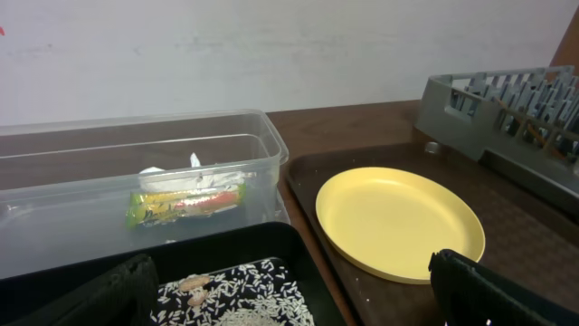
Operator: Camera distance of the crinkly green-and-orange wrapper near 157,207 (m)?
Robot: About 0.258 m.
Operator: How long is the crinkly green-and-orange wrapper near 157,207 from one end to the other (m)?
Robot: Around 0.098 m, longest side.
